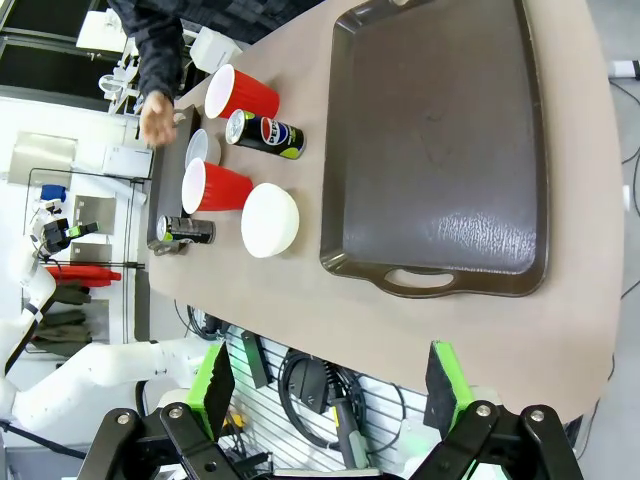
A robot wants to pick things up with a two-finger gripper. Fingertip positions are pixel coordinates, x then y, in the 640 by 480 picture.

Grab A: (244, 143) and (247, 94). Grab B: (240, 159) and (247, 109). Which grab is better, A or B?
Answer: B

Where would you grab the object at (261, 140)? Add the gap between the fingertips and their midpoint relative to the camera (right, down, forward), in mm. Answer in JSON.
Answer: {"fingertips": [[246, 153], [259, 108]], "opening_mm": 70, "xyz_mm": [-106, -172, 508]}

